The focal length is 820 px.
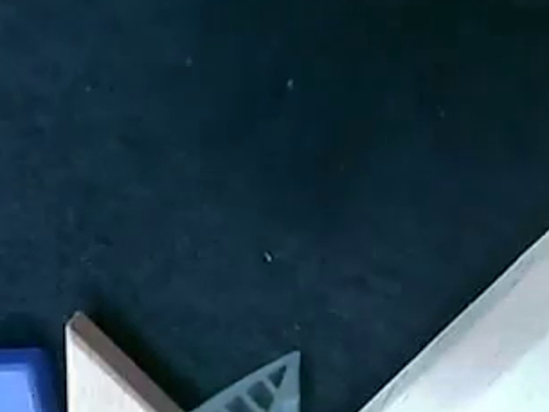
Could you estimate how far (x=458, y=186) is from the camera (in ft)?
0.432

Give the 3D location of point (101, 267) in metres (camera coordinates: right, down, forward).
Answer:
(-0.030, 0.011, 0.146)

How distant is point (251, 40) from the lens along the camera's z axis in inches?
5.20

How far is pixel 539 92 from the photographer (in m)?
0.127

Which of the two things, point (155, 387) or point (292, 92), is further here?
point (155, 387)

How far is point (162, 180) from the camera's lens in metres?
0.139

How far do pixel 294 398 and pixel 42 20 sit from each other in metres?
0.071

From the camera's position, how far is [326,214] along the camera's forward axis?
0.449ft

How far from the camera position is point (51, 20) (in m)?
0.133

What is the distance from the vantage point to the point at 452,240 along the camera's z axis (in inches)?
5.29

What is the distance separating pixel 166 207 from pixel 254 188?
15 millimetres

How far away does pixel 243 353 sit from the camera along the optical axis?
14.7cm

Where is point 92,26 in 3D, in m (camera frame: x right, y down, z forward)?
(-0.028, -0.028, 0.133)

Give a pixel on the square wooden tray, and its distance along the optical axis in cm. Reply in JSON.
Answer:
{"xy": [517, 285], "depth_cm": 13.3}

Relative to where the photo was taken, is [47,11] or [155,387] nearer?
[47,11]

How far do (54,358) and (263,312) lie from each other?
42 mm
